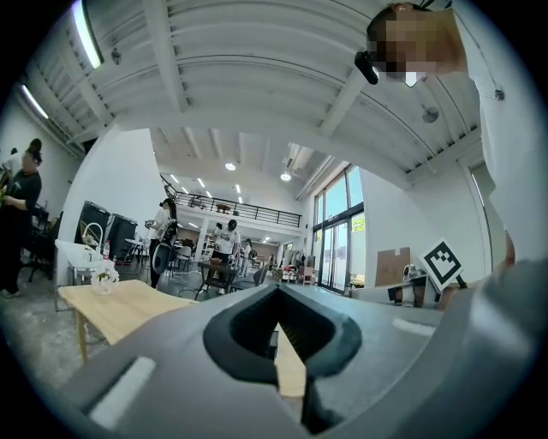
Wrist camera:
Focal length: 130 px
Input: distance from camera to pixel (282, 127)?
Output: 1.36m
Input: Work out how far pixel (211, 140) is from the camera's viewpoint.
Output: 5.44m
Input: how far away is pixel (306, 189) from the camera in this shot
Output: 6.38m
Input: What's the distance to pixel (261, 139) from the camera position?
Output: 5.19m
Input: Give me the depth of pixel (259, 247).
Output: 6.98m
Input: Is pixel (387, 168) set back farther from the camera than pixel (378, 255)? True or false?
Output: false
Input: What's the length of the vector from pixel (282, 127) to pixel (306, 189)?
Output: 5.26m
